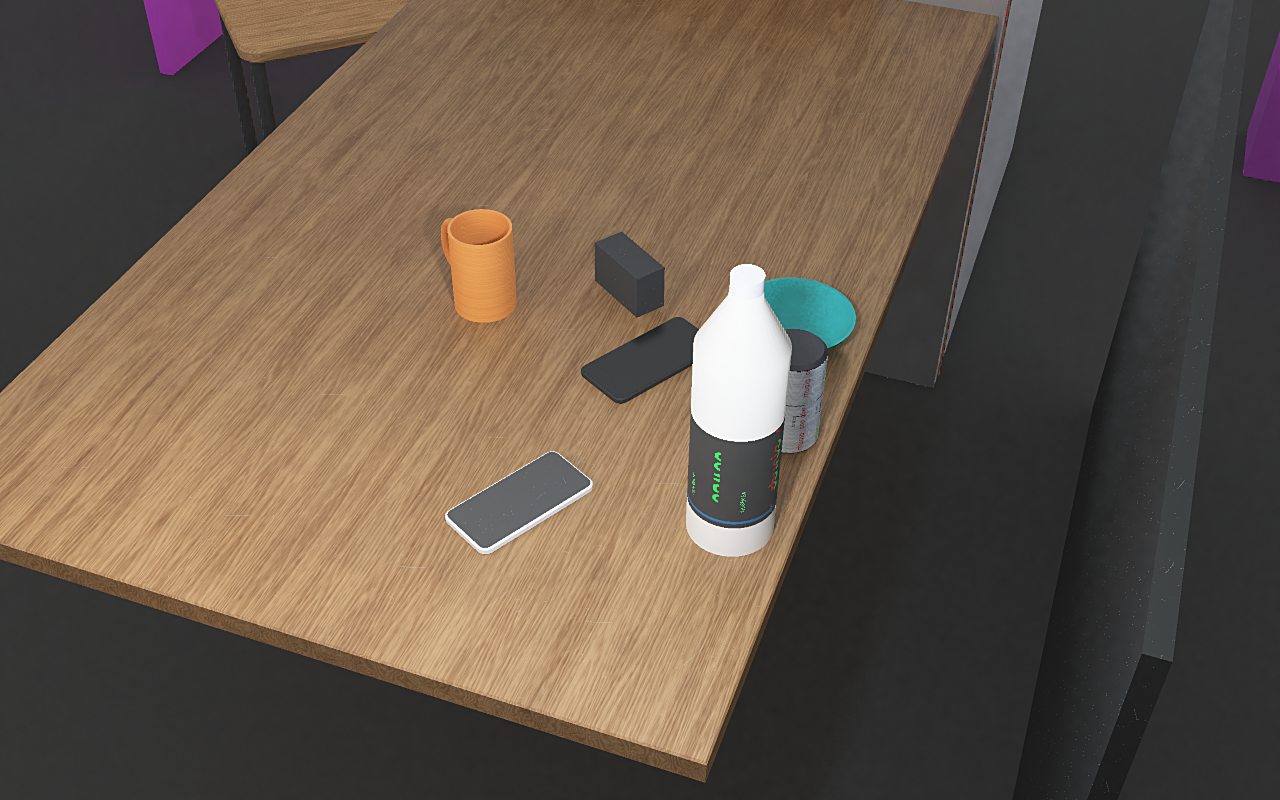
The surface at (558, 441) sits 5.1 feet from the camera.
Of the surface at (611, 227) and the bottle @ (737, 420), the more remote from the camera is the surface at (611, 227).
The distance from the camera to the mug @ (481, 265) comes out to 5.4 feet.
